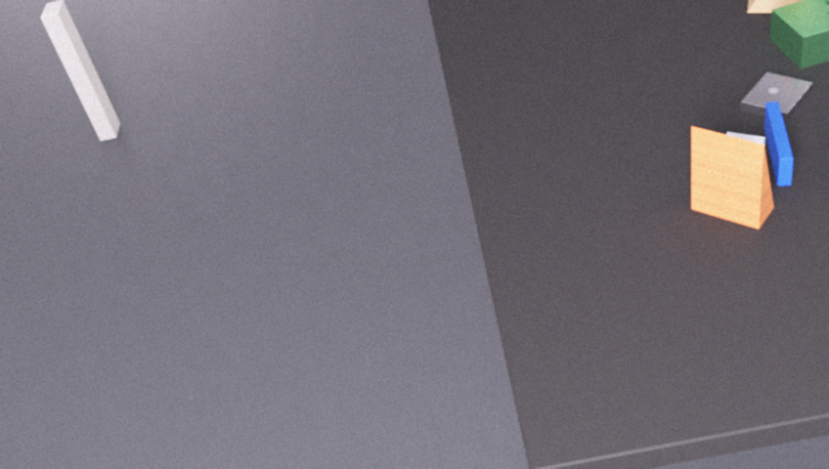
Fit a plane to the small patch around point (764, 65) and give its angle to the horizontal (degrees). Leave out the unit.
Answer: 0
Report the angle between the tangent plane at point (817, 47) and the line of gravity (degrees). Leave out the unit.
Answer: 0
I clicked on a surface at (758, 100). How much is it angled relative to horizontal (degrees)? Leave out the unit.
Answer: 2
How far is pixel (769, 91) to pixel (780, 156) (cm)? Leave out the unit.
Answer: 16.5
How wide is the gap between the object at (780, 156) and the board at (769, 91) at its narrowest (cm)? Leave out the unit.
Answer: 1.6
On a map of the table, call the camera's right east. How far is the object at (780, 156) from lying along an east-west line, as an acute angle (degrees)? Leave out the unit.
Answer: 83
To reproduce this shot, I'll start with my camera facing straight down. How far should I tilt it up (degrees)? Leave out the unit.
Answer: 50
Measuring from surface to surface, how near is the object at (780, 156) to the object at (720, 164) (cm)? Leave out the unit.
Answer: 3.3
